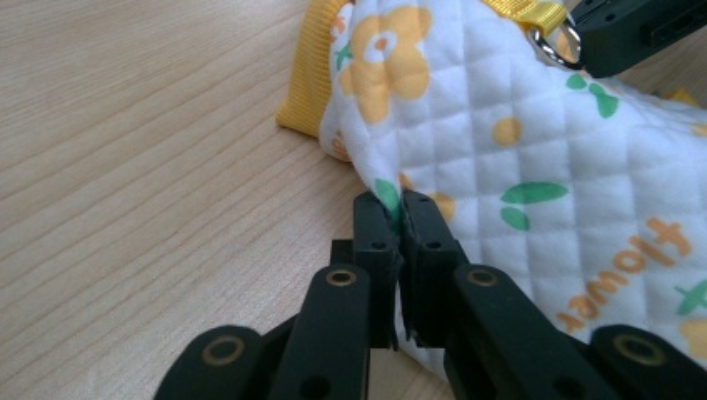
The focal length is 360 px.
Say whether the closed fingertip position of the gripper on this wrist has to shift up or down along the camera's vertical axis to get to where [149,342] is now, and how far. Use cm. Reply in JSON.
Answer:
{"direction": "down", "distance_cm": 3.6}

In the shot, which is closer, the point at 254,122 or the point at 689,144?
the point at 689,144

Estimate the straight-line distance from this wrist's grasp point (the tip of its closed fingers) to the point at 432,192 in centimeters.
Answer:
2.7

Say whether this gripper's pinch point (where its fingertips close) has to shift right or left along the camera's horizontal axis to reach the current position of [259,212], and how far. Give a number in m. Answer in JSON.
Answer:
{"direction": "left", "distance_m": 0.044}

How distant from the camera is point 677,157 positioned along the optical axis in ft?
0.245

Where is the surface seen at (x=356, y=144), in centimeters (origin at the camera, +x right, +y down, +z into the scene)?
(0.1, -1.4, 9.0)

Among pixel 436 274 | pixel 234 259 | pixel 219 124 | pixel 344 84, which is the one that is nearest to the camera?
pixel 436 274

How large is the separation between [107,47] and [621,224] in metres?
0.192

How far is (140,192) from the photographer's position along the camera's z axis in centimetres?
12.7

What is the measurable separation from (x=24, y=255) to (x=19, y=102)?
6.3 centimetres

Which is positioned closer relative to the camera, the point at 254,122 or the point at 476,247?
the point at 476,247

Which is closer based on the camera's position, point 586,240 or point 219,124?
point 586,240

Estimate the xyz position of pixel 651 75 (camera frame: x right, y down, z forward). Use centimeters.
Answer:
(15.6, -6.4, 18.6)

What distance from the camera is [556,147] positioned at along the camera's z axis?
0.267 feet

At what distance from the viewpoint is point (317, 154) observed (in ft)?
0.469

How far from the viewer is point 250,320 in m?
0.114

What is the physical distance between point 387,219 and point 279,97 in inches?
3.58

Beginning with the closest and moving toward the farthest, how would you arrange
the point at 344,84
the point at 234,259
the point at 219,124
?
the point at 344,84, the point at 234,259, the point at 219,124

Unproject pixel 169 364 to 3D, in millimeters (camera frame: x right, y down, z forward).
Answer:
(-54, 49, 106)

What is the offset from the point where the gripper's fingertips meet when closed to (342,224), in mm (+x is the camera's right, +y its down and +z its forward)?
(-14, 2, 19)

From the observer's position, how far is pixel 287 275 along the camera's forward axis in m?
0.121

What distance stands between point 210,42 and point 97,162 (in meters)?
0.071

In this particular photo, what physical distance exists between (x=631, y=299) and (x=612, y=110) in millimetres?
42

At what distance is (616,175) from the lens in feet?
0.257

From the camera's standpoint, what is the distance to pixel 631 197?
3.06 inches

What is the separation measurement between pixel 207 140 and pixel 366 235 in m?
0.091

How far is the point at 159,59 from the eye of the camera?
15.2 cm
